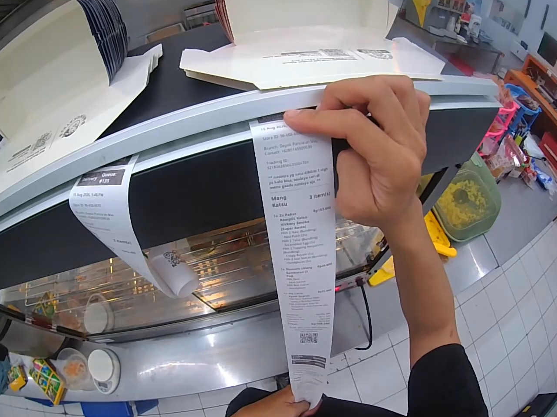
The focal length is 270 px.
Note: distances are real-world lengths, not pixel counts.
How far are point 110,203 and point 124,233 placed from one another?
2.5cm

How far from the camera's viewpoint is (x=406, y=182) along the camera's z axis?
0.16 metres

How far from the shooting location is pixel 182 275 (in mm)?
248

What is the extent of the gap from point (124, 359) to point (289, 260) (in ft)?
2.52

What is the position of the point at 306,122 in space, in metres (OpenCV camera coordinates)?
(0.019, -0.056, 0.166)

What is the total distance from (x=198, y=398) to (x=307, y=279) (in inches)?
62.23

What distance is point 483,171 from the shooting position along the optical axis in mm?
838

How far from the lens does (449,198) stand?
856 millimetres

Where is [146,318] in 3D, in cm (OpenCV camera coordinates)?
(-38.7, 32.4, 66.6)

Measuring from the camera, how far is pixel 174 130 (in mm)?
171

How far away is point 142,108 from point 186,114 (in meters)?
0.09

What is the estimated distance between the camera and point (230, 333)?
67.4 cm

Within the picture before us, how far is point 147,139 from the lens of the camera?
0.17 meters

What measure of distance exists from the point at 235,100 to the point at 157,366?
0.79 meters

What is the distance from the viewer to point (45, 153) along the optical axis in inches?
7.54

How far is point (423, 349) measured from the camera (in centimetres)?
30.3

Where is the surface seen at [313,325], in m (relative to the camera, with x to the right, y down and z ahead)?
(0.039, 0.125, 0.265)
